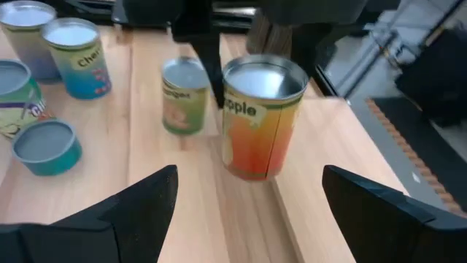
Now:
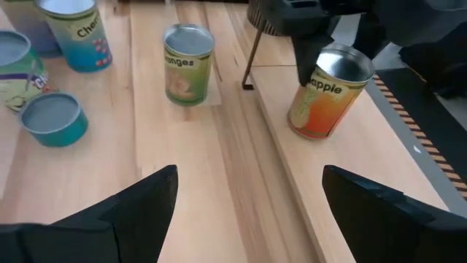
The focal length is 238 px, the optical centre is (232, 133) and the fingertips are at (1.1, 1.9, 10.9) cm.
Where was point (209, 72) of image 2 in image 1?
[205, 105]
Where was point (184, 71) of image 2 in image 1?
[181, 103]
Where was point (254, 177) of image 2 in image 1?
[247, 211]
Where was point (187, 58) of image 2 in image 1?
[183, 91]
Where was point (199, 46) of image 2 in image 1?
[195, 80]
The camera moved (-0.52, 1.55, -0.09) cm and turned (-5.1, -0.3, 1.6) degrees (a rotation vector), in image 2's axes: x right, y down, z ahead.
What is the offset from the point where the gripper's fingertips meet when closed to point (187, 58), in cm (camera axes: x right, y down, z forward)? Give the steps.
Same point in image 1: (183, 91)
Lens distortion: small
Without the rotation = (183, 91) rotated by (5.1, 0.3, -1.6) degrees = (182, 70)
Shift in y = 70 − 58 = 12 px
Pixels from centre = 70 − 133 = -63 px
Depth = (focal length × move down − pixels from centre × move ahead) / shift = (238 × 1.55 − (-63) × (-0.09)) / 12 = (368.9 − 5.67) / 12 = 363.23 / 12 = 30.3 cm
Right of the camera = (x − centre x) × depth / focal length = (187 − 232) × 30.3 / 238 = -5.7 cm
Down from the camera = (y − centre y) × depth / focal length = (58 − 133) × 30.3 / 238 = -9.5 cm
Offset = (right, down, depth) − fingertips = (-5.7, -9.5, 30.3) − (1.1, 1.9, 10.9) = (-6.8, -11.4, 19.4) cm
Between the fingers? no
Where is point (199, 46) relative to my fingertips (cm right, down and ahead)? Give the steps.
Same point in image 1: (195, 80)
Lens distortion: small
Without the rotation = (195, 80) rotated by (5.1, 0.3, -1.6) degrees = (194, 58)
Shift in y = 58 − 46 = 12 px
Pixels from centre = 58 − 133 = -75 px
Depth = (focal length × move down − pixels from centre × move ahead) / shift = (238 × 1.55 − (-75) × (-0.09)) / 12 = (368.9 − 6.75) / 12 = 362.15 / 12 = 30.2 cm
Right of the camera = (x − centre x) × depth / focal length = (199 − 232) × 30.2 / 238 = -4.2 cm
Down from the camera = (y − centre y) × depth / focal length = (46 − 133) × 30.2 / 238 = -11.0 cm
Offset = (right, down, depth) − fingertips = (-4.2, -11.0, 30.2) − (1.1, 1.9, 10.9) = (-5.3, -12.9, 19.3) cm
Between the fingers? no
